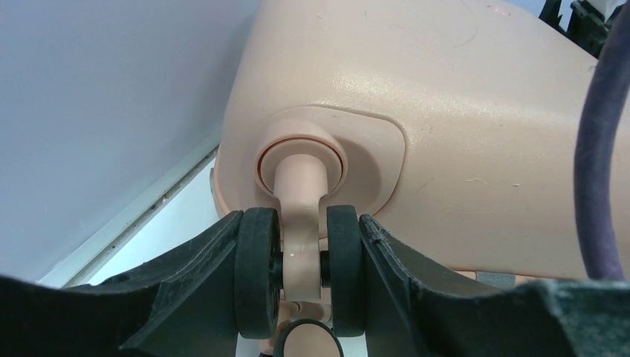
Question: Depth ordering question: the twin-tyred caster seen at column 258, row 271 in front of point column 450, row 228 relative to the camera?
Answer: Yes.

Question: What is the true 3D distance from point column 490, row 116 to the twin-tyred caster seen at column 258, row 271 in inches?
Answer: 5.3

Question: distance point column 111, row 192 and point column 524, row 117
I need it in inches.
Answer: 13.9

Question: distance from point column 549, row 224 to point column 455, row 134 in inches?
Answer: 2.8

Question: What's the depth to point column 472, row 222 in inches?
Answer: 6.7

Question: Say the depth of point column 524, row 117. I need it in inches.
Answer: 6.2

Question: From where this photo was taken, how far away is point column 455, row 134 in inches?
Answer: 6.2

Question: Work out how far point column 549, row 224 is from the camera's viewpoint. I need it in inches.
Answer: 6.6

